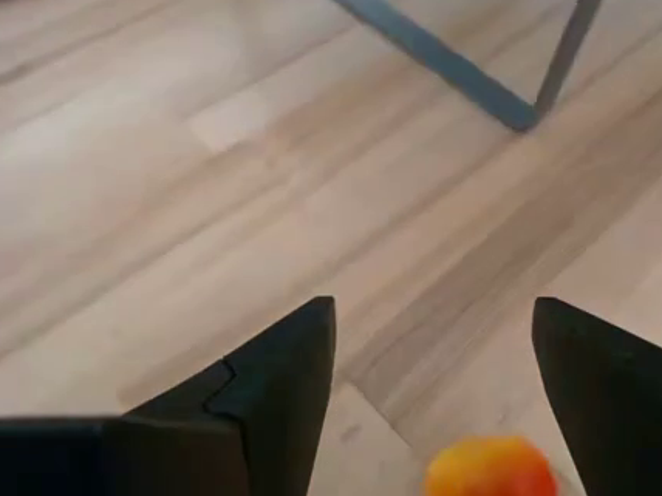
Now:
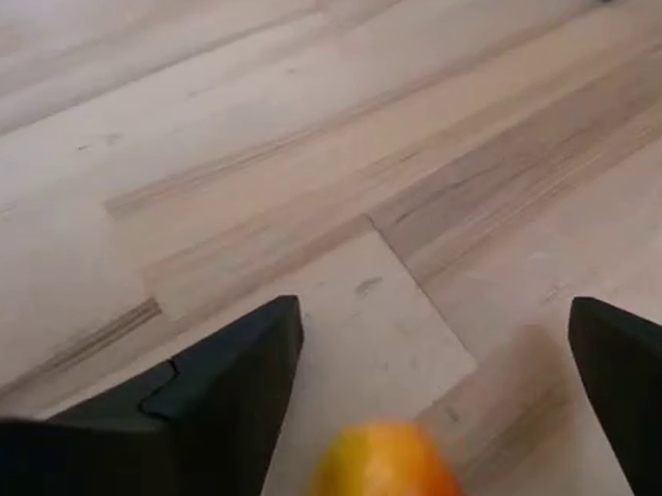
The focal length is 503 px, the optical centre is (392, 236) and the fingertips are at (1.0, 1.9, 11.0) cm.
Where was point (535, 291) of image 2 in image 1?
[490, 415]
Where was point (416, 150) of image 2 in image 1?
[373, 304]
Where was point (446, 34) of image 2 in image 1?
[389, 189]
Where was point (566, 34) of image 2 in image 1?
[491, 170]
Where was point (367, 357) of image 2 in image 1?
out of view
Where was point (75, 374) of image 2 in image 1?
out of view
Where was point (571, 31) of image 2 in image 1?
[495, 166]
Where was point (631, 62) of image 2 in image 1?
[549, 186]
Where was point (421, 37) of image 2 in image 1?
[369, 195]
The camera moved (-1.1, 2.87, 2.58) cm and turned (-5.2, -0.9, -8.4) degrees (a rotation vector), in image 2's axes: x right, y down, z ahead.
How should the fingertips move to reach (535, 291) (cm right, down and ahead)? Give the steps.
Match in image 1: (490, 415)
Lens distortion: small
With the camera's turn undone = (490, 415) rotated by (5.2, 0.9, 8.4) degrees = (472, 378)
Parallax in y = 378 − 291 = 87 px
Pixels from centre = 378 − 236 = 142 px
Depth = (focal length × move down − pixels from centre × move ahead) / parallax = (503 × 2.87 − 142 × 2.58) / 87 = (1443.61 − 366.36) / 87 = 1077.25 / 87 = 12.4 cm
Right of the camera = (x − centre x) × depth / focal length = (535 − 392) × 12.4 / 503 = 3.5 cm
Down from the camera = (y − centre y) × depth / focal length = (291 − 236) × 12.4 / 503 = 1.4 cm
Offset = (right, down, depth) − fingertips = (3.5, 1.4, 12.4) − (1.0, 1.9, 11.0) = (2.5, -0.5, 1.4) cm
Between the fingers? maybe
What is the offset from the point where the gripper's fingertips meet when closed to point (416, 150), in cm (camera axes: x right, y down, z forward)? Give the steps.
Match in image 1: (373, 304)
Lens distortion: small
With the camera's turn undone = (373, 304) rotated by (5.2, 0.9, 8.4) degrees = (375, 255)
Parallax in y = 255 − 150 = 105 px
Pixels from centre = 255 − 236 = 19 px
Depth = (focal length × move down − pixels from centre × move ahead) / parallax = (503 × 2.87 − 19 × 2.58) / 105 = (1443.61 − 49.02) / 105 = 1394.59 / 105 = 13.3 cm
Right of the camera = (x − centre x) × depth / focal length = (416 − 392) × 13.3 / 503 = 0.6 cm
Down from the camera = (y − centre y) × depth / focal length = (150 − 236) × 13.3 / 503 = -2.3 cm
Offset = (right, down, depth) − fingertips = (0.6, -2.3, 13.3) − (1.0, 1.9, 11.0) = (-0.4, -4.2, 2.3) cm
Between the fingers? no
